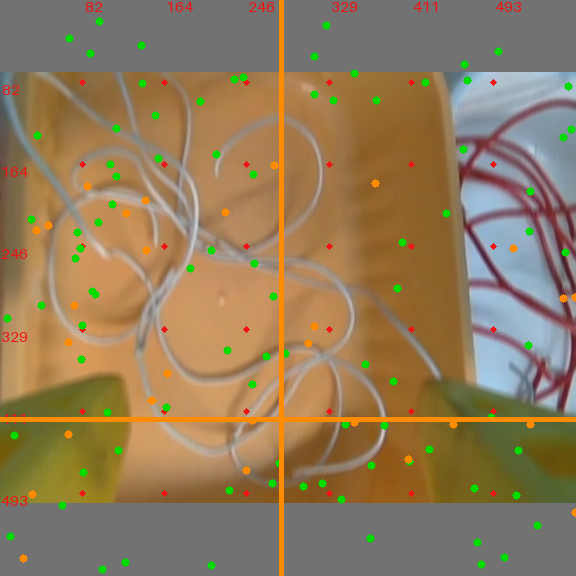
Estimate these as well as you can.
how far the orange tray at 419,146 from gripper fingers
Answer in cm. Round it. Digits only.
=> 15
